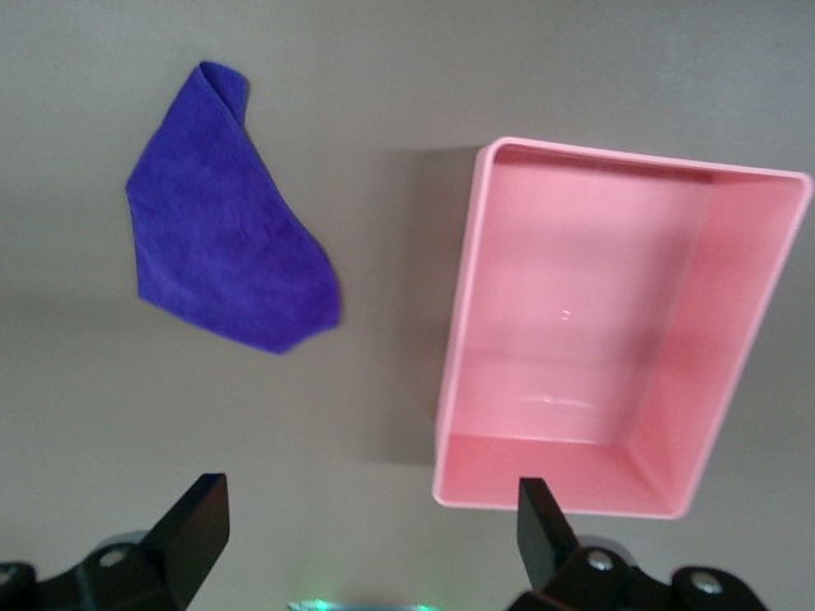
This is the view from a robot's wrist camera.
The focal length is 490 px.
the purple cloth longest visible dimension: 225 mm
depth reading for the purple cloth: 452 mm
